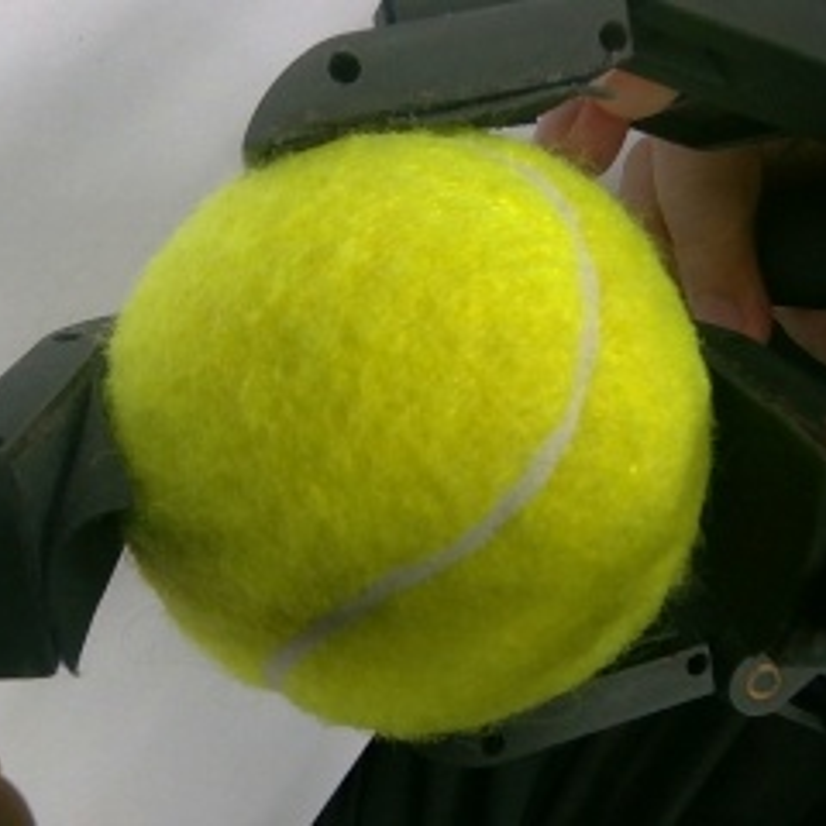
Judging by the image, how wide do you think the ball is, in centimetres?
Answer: Approximately 6.2 cm.
